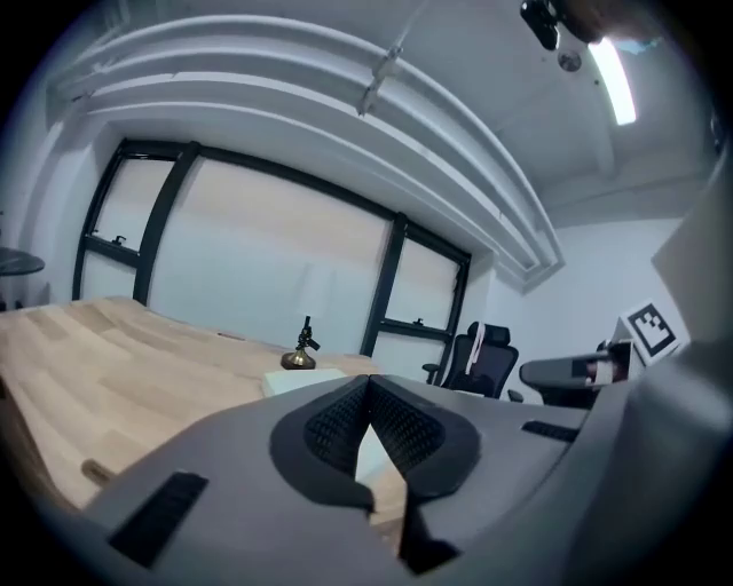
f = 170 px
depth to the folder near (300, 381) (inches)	15
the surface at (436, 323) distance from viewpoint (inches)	60
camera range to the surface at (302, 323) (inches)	42
